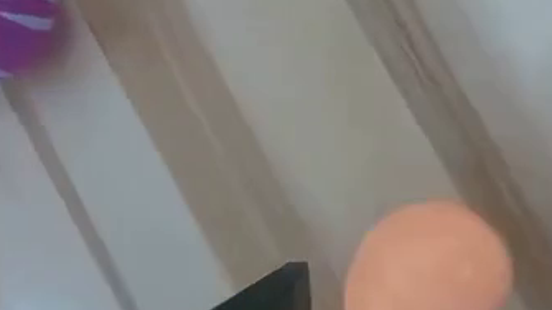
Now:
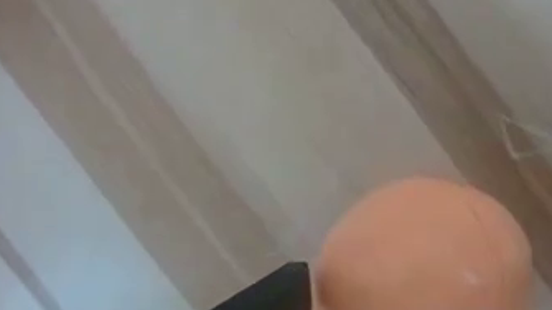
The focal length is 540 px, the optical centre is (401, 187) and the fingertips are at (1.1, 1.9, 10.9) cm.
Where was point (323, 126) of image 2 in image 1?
[369, 162]
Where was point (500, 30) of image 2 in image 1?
[508, 112]
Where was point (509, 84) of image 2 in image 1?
[511, 150]
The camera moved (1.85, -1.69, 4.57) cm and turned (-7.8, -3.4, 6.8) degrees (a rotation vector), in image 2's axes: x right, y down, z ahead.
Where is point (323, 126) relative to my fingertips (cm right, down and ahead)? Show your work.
Match in image 1: (369, 162)
Lens distortion: small
Corrected for the turn = (369, 162) rotated by (7.8, 3.4, -6.8) degrees = (394, 90)
Disparity in x = 394 − 323 = 71 px
Pixels from centre = 394 − 401 = -7 px
Depth = (focal length × move right − pixels from centre × move ahead) ÷ disparity = (540 × 1.85 − (-7) × 4.57) ÷ 71 = (999 − (-31.99)) ÷ 71 = 1030.99 ÷ 71 = 14.5 cm
Right of the camera = (x − centre x) × depth ÷ focal length = (323 − 401) × 14.5 ÷ 540 = -2.1 cm
Down from the camera = (y − centre y) × depth ÷ focal length = (126 − 187) × 14.5 ÷ 540 = -1.6 cm
Offset = (right, down, depth) − fingertips = (-2.1, -1.6, 14.5) − (1.1, 1.9, 10.9) = (-3.2, -3.5, 3.6) cm
Between the fingers? no
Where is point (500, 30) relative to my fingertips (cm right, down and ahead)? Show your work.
Match in image 1: (508, 112)
Lens distortion: small
Corrected for the turn = (508, 112) rotated by (7.8, 3.4, -6.8) degrees = (531, 19)
Disparity in x = 531 − 500 = 31 px
Pixels from centre = 531 − 401 = 130 px
Depth = (focal length × move right − pixels from centre × move ahead) ÷ disparity = (540 × 1.85 − 130 × 4.57) ÷ 31 = (999 − 594.1) ÷ 31 = 404.9 ÷ 31 = 13.1 cm
Right of the camera = (x − centre x) × depth ÷ focal length = (500 − 401) × 13.1 ÷ 540 = 2.4 cm
Down from the camera = (y − centre y) × depth ÷ focal length = (30 − 187) × 13.1 ÷ 540 = -3.8 cm
Offset = (right, down, depth) − fingertips = (2.4, -3.8, 13.1) − (1.1, 1.9, 10.9) = (1.3, -5.7, 2.2) cm
Between the fingers? no
